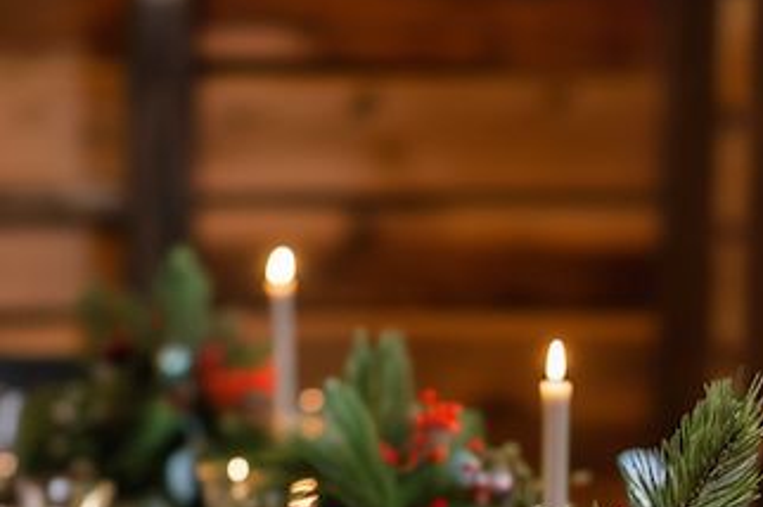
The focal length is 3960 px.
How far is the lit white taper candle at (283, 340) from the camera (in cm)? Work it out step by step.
Endpoints: (281, 246), (281, 433)
Real size ≈ 19.1 cm
Size in pixels = 433 − 246 = 187 px
Distance from the camera = focal length × real size ÷ size in pixels = 3960 × 19.1 ÷ 187 = 404.5 cm
